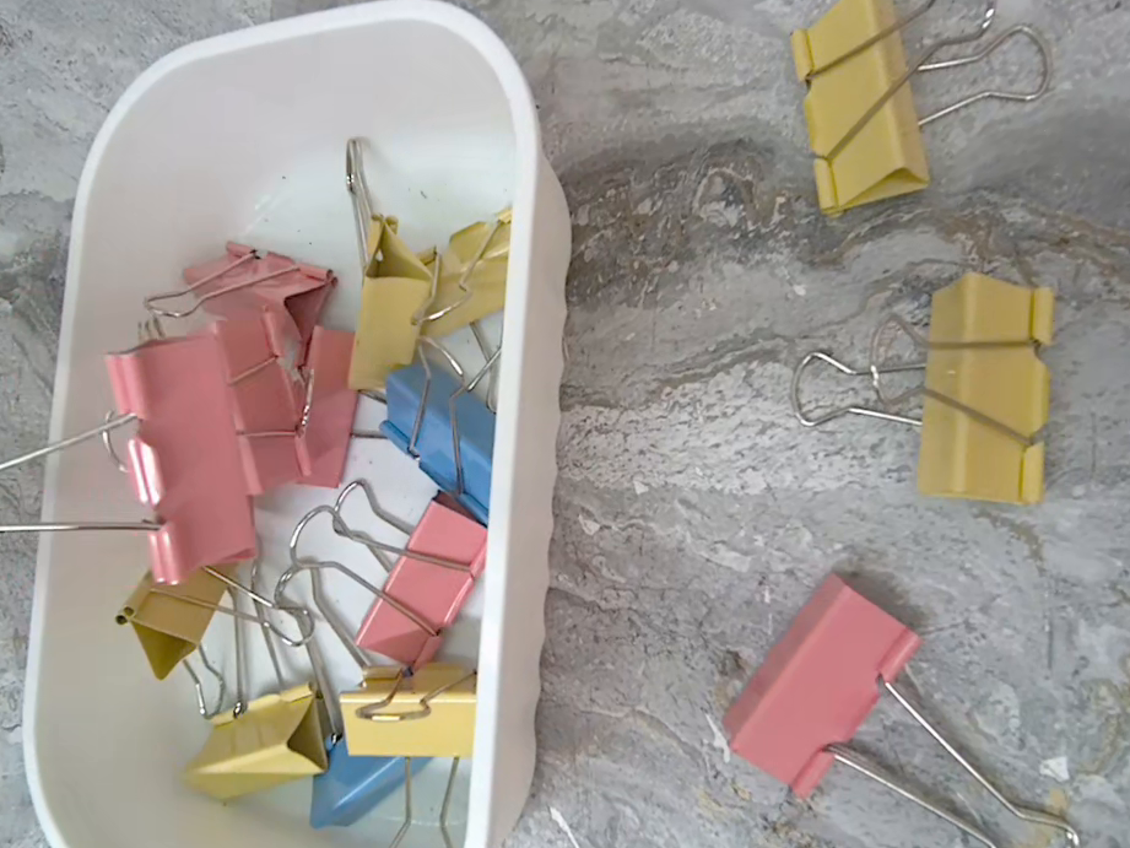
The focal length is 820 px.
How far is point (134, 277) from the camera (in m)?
0.284
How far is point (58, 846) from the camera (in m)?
0.252
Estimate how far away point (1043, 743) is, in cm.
20.4
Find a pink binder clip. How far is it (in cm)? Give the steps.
Pixel: (182, 462)
Endpoints: (128, 468), (243, 446)
Apparent span = √((243 − 128)² + (468 − 446)²) = 117 px
Real span ≈ 2.5 cm
Distance = focal length × real span ÷ apparent span = 820 × 2.5 ÷ 117 = 17.5 cm
